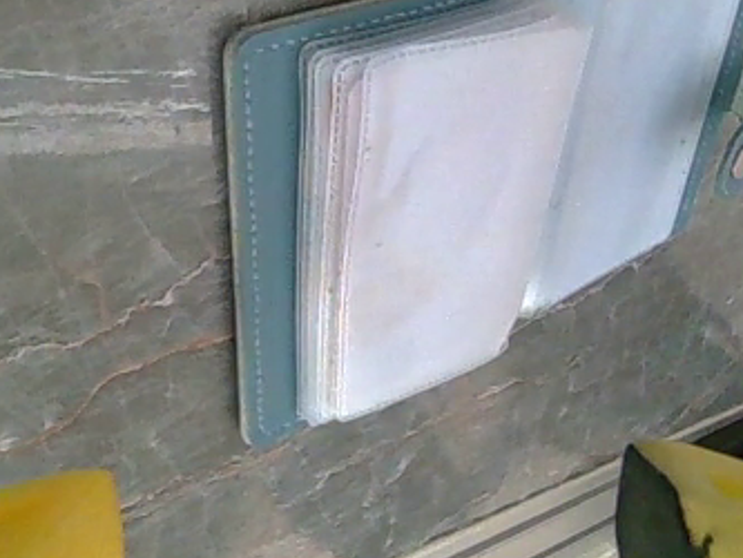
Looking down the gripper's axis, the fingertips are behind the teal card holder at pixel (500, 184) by 10 centimeters.
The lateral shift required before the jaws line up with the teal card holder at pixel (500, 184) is 3 centimeters to the right.
